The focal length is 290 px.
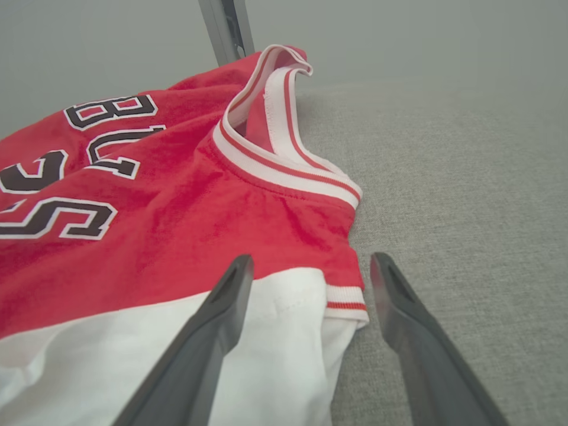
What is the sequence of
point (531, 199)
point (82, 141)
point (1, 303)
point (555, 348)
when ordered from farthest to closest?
point (82, 141) > point (531, 199) > point (1, 303) > point (555, 348)

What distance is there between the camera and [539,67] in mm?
515

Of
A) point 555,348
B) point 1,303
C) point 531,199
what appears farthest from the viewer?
point 531,199

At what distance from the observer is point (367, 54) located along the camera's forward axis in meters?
0.523

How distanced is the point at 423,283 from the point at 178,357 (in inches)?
4.12

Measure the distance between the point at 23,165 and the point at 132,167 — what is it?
0.099 meters

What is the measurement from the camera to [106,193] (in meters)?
0.164

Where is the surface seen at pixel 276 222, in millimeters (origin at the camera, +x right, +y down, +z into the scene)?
(-4, 5, 144)

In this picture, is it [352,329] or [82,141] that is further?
[82,141]

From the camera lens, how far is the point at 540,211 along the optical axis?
0.143 metres

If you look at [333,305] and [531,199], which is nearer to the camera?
[333,305]

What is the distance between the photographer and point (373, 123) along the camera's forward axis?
0.222 metres

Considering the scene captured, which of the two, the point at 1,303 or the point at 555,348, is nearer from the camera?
the point at 555,348

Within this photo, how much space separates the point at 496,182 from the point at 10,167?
12.33 inches

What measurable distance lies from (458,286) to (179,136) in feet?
0.574

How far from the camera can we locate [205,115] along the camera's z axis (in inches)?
7.81

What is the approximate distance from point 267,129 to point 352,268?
10.5 centimetres

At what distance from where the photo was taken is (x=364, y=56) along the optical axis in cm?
52.7

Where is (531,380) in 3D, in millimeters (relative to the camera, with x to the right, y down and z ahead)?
(91, 62, 98)

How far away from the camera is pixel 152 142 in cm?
18.2

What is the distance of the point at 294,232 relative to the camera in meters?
0.139

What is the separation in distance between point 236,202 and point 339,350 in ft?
0.281

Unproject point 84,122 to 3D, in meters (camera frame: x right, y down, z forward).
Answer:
(-0.136, -0.062, 0.206)
